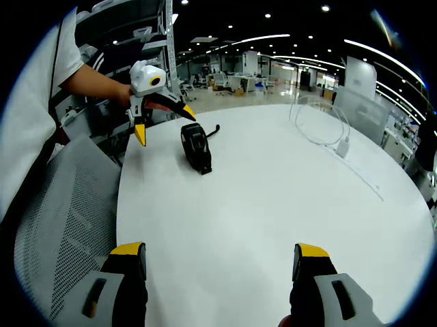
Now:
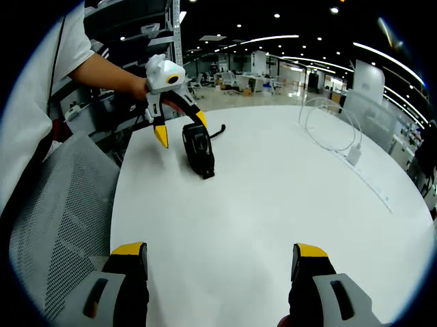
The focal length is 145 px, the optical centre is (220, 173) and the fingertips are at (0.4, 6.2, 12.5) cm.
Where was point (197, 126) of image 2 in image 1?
[194, 126]
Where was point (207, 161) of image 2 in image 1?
[204, 158]
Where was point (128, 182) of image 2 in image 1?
[129, 181]
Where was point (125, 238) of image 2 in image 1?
[127, 237]
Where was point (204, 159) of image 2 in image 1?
[201, 157]
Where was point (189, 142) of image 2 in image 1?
[188, 141]
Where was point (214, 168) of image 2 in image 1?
[211, 164]
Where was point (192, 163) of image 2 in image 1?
[191, 160]
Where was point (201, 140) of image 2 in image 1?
[198, 139]
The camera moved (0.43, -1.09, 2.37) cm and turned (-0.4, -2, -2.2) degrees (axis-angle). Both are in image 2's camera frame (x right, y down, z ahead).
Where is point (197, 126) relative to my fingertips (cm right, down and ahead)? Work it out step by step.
Same point in image 1: (194, 126)
Lens distortion: small
With the camera's turn undone = (194, 126) rotated by (0.4, 2, 2.2) degrees = (201, 124)
Disparity in x = 201 - 197 = 4 px, too small to triangulate
Depth by eye ≈ 26.4 cm
Right of the camera ≈ -4.4 cm
Down from the camera ≈ -9.0 cm
From the fingertips = (right, down, depth) - fingertips = (-4.4, -9.0, 26.4) - (0.4, 6.2, 12.5) = (-4.8, -15.2, 13.9) cm
Between the fingers? no
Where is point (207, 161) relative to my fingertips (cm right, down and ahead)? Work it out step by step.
Same point in image 1: (204, 158)
Lens distortion: small
With the camera's turn undone = (204, 158) rotated by (0.4, 2, 2.2) degrees = (210, 157)
Disparity in y = 157 - 161 = -4 px, too small to triangulate
Depth by eye ≈ 26.5 cm
Right of the camera ≈ -2.5 cm
Down from the camera ≈ -2.1 cm
From the fingertips = (right, down, depth) - fingertips = (-2.5, -2.1, 26.5) - (0.4, 6.2, 12.5) = (-2.9, -8.3, 14.0) cm
Between the fingers? no
